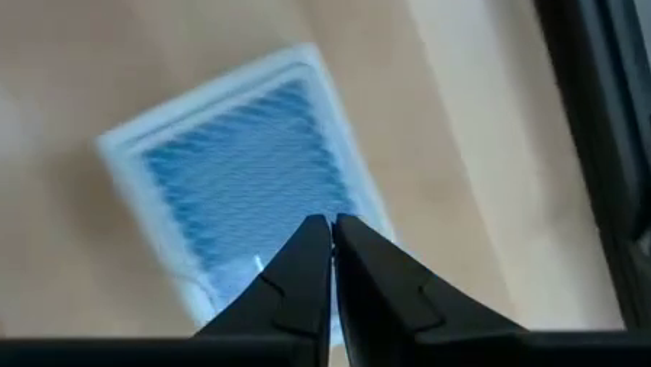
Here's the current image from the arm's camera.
pixel (60, 150) depth estimate - 14.0 cm
the blue-backed card pack located at (248, 179) depth estimate - 16.1 cm
pixel (412, 238) depth estimate - 19.3 cm
pixel (406, 248) depth estimate - 19.2 cm
pixel (309, 16) depth estimate - 16.2 cm
